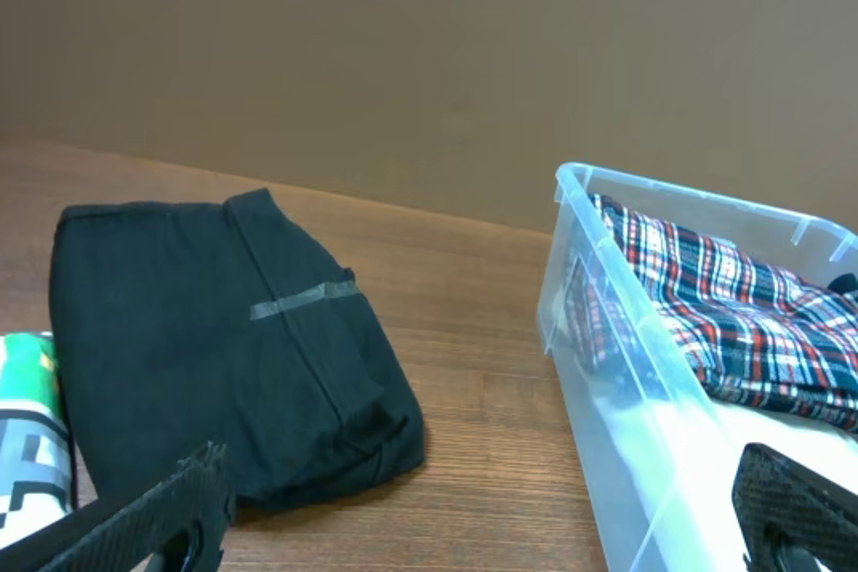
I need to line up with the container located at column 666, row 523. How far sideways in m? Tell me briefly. Probably 0.074 m right.
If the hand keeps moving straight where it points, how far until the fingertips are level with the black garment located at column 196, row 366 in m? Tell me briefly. About 0.158 m, forward only.
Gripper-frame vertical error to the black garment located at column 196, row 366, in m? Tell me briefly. You'd move 0.088 m down.
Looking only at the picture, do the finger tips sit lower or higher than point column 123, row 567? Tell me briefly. The finger tips are higher in the picture.
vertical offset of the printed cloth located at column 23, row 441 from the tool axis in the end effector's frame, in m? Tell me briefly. It's 0.091 m down in the gripper's frame.
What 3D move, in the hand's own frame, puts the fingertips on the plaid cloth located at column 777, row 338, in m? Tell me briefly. It's 0.193 m right, 0.112 m down and 0.224 m forward.
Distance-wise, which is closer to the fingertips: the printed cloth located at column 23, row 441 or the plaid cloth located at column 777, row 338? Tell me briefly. The printed cloth.
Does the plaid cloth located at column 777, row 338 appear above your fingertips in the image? Yes.
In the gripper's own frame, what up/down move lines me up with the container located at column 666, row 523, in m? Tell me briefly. It's 0.108 m down in the gripper's frame.
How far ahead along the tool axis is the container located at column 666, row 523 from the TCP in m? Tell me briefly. Close to 0.076 m.
